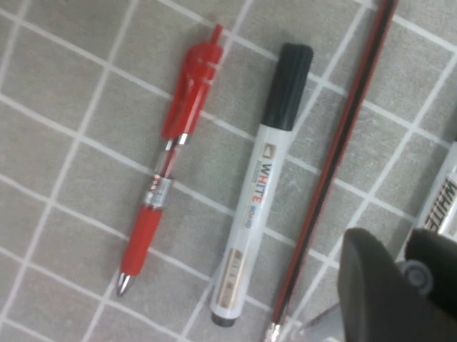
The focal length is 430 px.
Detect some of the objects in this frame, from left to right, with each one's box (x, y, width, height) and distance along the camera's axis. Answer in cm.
- red pen: [117, 24, 106, 272], 20.5 cm
- whiteboard marker: [211, 43, 102, 284], 20.2 cm
- red black pencil: [265, 0, 133, 342], 19.6 cm
- whiteboard marker: [415, 141, 42, 93], 20.2 cm

